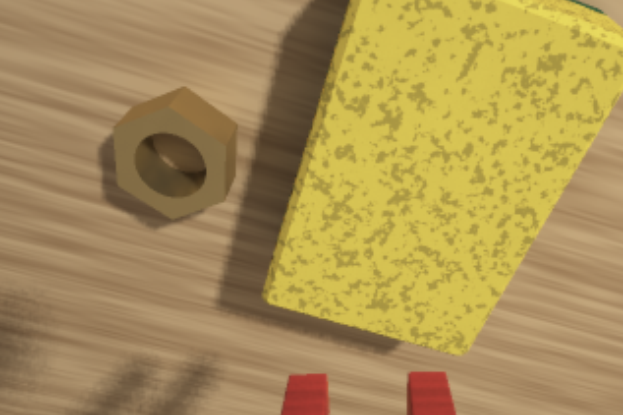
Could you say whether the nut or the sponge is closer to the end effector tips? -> The sponge
